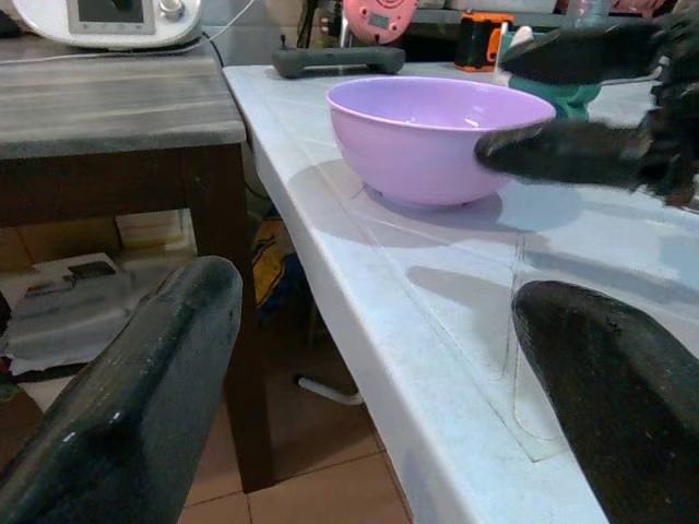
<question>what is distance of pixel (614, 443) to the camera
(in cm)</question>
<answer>6.9 cm</answer>
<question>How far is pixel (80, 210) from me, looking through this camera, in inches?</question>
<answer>17.0 in</answer>
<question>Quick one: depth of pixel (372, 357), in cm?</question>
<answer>18.7 cm</answer>
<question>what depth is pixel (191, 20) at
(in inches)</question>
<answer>28.1 in</answer>
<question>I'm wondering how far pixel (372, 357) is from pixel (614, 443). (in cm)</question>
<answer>12.3 cm</answer>
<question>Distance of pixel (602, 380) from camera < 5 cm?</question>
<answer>No</answer>
